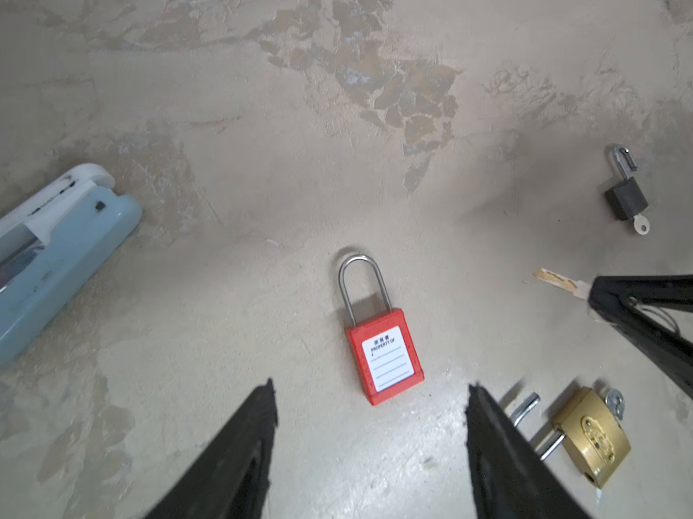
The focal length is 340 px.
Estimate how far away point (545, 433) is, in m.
0.255
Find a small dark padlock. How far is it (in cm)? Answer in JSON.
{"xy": [624, 198], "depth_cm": 30.5}
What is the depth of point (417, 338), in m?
0.244
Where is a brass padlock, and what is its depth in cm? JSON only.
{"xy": [597, 445], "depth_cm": 24.5}
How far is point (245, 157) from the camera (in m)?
0.242
